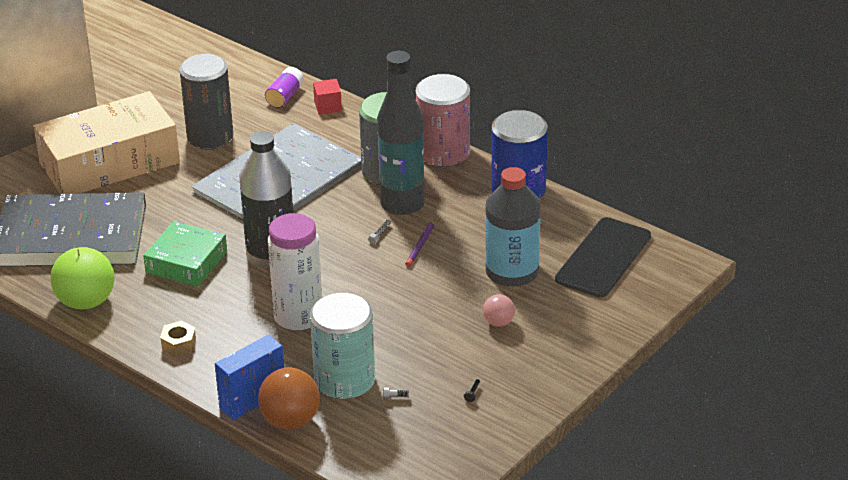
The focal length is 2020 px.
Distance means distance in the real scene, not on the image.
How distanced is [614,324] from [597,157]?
1.737 metres

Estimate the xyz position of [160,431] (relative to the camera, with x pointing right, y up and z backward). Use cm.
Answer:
(-46.8, -34.0, -359.0)

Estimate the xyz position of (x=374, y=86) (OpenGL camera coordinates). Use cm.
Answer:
(-10.9, 33.9, -446.0)

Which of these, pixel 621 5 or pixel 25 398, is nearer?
pixel 25 398

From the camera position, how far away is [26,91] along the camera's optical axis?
9.199 ft

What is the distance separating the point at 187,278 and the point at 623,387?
4.191 ft

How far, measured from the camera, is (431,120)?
2746 millimetres

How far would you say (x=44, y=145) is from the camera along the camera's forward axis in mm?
2755

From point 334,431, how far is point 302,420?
0.157 feet

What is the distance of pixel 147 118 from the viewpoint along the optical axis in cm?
278.6

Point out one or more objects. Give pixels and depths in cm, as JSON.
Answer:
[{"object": "jar", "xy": [294, 269], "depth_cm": 245.5}, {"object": "pen", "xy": [419, 244], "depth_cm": 264.4}]

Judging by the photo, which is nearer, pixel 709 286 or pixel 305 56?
pixel 709 286

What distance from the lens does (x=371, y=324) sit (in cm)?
237.9

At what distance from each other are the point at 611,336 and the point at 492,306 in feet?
0.500

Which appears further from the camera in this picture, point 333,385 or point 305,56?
point 305,56

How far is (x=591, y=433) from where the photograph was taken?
11.704 ft

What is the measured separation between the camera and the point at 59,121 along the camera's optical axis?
109.60 inches

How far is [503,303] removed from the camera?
2.499 meters
